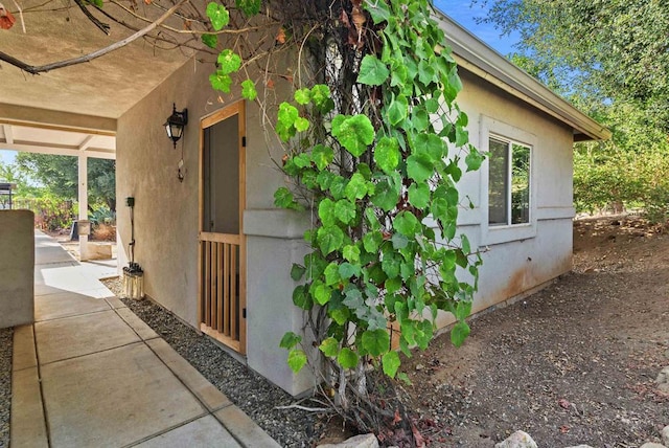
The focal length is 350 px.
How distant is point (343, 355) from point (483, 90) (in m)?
3.49

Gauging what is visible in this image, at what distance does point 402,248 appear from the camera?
176cm

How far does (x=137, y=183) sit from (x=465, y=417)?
4.98m

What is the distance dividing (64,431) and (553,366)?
11.3 feet

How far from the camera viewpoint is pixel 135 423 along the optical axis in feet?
6.95

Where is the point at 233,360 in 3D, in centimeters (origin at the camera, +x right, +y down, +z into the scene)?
(-86, 116, 299)

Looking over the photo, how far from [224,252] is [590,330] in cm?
375

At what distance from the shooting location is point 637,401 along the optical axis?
2.33 m

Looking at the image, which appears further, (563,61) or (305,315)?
(563,61)

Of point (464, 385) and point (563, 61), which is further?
point (563, 61)

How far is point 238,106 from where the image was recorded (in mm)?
2857

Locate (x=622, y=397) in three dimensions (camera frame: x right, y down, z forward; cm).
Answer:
(196, 118, 239)

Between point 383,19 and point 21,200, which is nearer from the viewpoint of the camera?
point 383,19

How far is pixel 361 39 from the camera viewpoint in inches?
70.0

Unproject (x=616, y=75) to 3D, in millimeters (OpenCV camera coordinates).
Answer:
(5708, -2997, 7121)

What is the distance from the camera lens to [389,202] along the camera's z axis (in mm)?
1698

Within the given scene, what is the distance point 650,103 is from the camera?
7102 mm

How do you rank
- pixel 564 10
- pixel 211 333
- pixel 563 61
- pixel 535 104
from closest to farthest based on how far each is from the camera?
pixel 211 333 → pixel 535 104 → pixel 564 10 → pixel 563 61

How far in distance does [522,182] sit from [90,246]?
9.24 meters

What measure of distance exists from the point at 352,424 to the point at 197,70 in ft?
11.0

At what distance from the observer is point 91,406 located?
2.28m

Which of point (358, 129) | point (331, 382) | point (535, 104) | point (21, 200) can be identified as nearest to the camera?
point (358, 129)

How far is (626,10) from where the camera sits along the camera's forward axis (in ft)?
20.4
